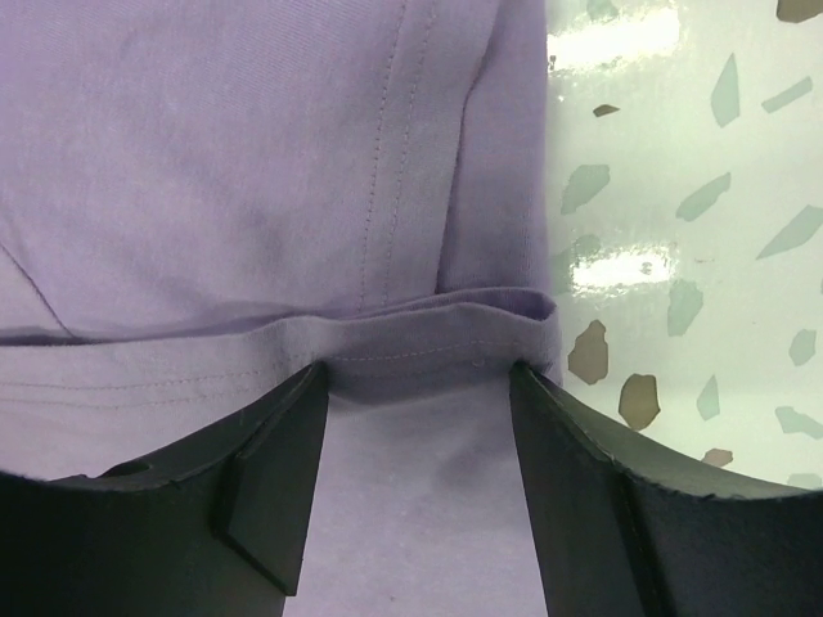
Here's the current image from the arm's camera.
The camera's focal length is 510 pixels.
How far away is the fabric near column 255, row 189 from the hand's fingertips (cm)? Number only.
6.9
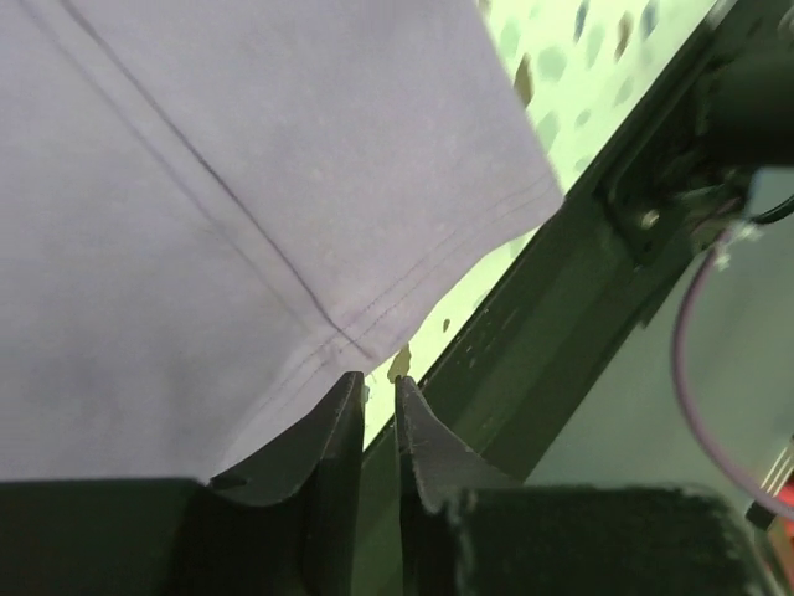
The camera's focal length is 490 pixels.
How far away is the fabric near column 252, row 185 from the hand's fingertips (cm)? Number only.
8.2
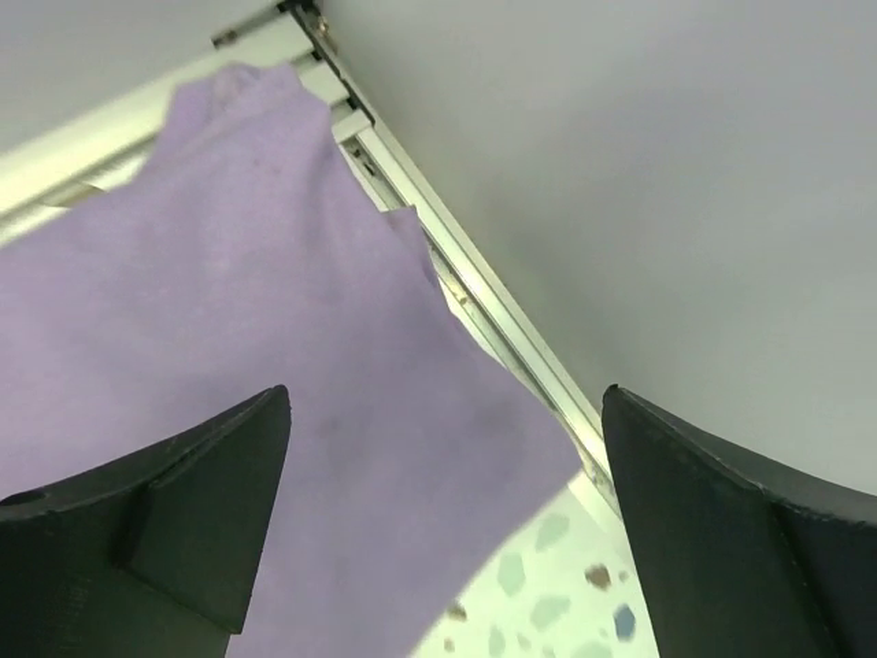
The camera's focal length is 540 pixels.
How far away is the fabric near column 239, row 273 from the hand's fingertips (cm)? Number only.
12.6
